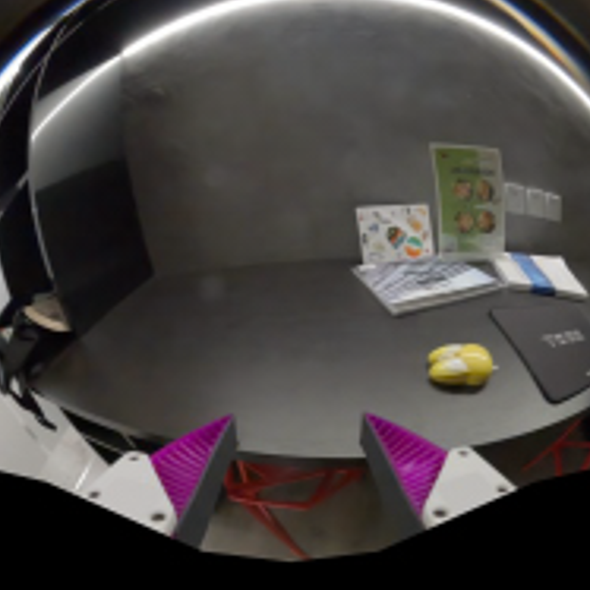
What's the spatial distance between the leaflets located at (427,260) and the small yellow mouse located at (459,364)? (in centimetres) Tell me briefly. The distance is about 43.8 cm.
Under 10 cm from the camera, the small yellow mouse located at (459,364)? No.
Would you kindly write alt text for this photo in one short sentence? A gripper faces a dark table with a few items on its right side, against a grey wall.
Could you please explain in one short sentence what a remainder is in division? A remainder is the amount left over when one whole number does not divide evenly into another.
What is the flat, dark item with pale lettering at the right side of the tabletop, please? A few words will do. A mouse mat
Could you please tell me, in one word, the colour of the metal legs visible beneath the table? Red
